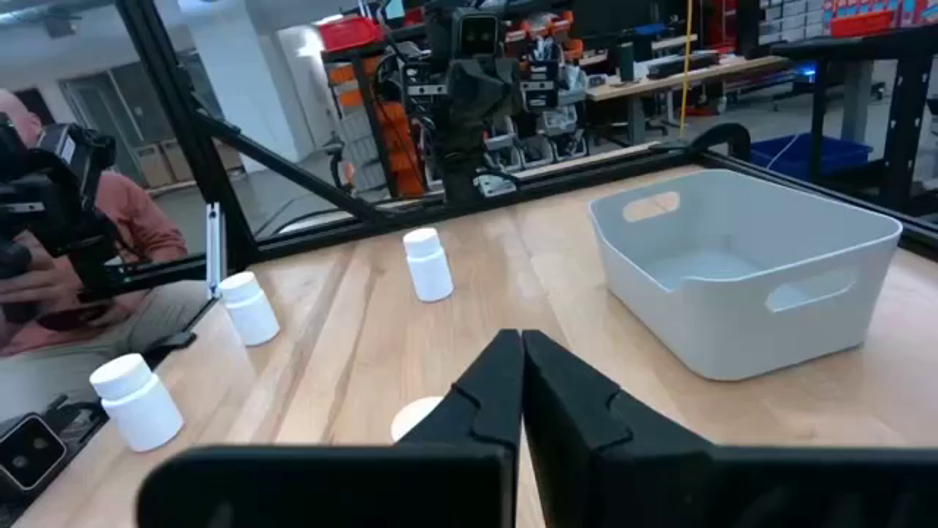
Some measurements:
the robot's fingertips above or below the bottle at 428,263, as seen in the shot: Below
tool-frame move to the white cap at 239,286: Left by 0.246 m, down by 0.132 m and forward by 0.343 m
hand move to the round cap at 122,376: Left by 0.274 m, down by 0.146 m and forward by 0.204 m
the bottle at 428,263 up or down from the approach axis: Down
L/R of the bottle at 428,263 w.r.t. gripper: Left
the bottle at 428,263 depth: 0.487 m
